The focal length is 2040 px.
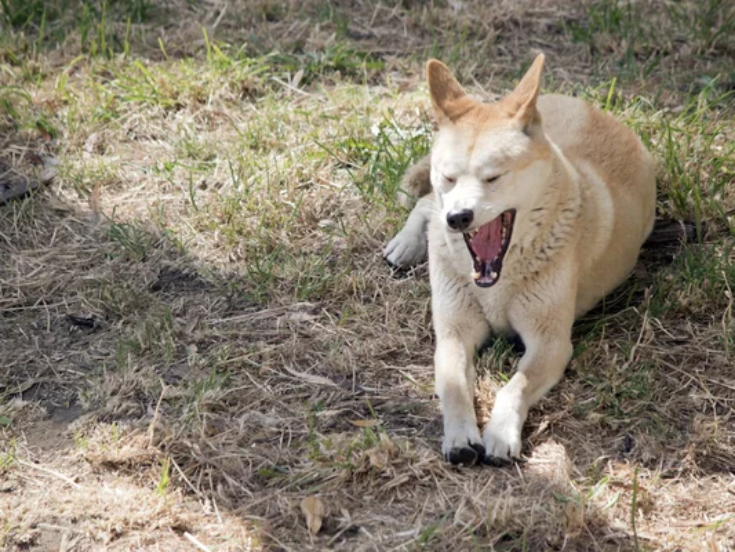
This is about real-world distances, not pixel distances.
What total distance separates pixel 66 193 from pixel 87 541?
14.0ft

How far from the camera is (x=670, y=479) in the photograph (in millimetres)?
6892

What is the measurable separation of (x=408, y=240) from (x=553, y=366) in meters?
1.83

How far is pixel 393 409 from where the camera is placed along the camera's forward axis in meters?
7.65

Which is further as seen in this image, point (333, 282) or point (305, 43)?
point (305, 43)

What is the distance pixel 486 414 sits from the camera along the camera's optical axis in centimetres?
750

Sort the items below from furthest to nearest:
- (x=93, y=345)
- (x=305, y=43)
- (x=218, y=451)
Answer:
(x=305, y=43) → (x=93, y=345) → (x=218, y=451)

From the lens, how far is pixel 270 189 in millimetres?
10085

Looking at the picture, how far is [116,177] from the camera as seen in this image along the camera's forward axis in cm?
1055

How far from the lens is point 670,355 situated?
8.12 m

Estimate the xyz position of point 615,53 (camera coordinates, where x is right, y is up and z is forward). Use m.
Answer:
(1.48, 1.32, 12.10)

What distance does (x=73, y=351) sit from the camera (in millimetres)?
8467

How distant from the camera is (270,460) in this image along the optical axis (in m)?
7.09

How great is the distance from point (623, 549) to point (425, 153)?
4304 millimetres

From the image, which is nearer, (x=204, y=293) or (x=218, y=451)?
(x=218, y=451)

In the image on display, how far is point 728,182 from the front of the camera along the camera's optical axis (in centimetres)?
985

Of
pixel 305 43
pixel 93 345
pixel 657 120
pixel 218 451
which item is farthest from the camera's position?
pixel 305 43

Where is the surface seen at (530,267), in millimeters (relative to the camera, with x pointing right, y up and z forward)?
(630, 35, 7880)

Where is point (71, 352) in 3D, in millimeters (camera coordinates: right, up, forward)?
(-1230, -318, 8443)

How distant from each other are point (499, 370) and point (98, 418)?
1.56m

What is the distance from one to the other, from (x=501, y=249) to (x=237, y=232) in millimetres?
2268

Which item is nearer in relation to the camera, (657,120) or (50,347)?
(50,347)

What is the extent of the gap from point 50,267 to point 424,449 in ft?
9.89
